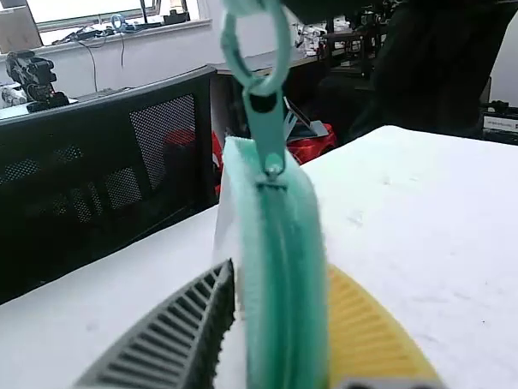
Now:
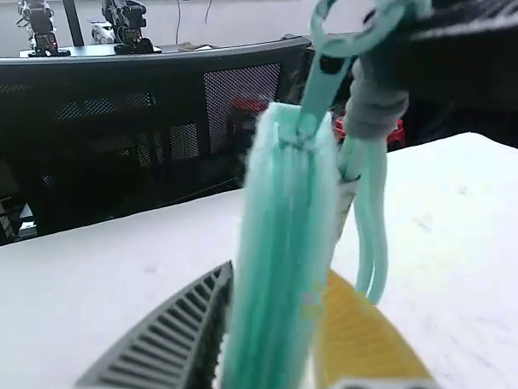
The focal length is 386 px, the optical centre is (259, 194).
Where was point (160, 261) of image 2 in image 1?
[113, 312]
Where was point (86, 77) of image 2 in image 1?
[3, 142]
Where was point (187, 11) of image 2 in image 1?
[101, 58]
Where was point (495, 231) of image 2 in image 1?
[419, 213]
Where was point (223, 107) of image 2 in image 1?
[152, 146]
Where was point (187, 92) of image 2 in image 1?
[113, 139]
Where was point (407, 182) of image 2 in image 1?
[337, 183]
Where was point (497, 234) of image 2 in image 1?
[422, 215]
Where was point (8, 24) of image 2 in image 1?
out of view
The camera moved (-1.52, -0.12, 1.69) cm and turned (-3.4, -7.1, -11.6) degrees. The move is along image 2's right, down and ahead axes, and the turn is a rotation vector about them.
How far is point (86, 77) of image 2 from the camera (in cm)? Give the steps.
Match in image 1: (3, 142)
Lens distortion: small
Without the rotation = (3, 142) rotated by (3.4, 7.1, 11.6) degrees = (81, 80)
Shift in x = 81 − 86 = -5 px, too small to triangulate
Depth by eye ≈ 51.1 cm
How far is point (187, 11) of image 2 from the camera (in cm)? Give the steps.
Match in image 1: (101, 58)
Lens distortion: small
Without the rotation = (101, 58) rotated by (3.4, 7.1, 11.6) degrees = (183, 13)
Shift in x = 183 − 187 = -4 px, too small to triangulate
Depth by eye ≈ 195.1 cm
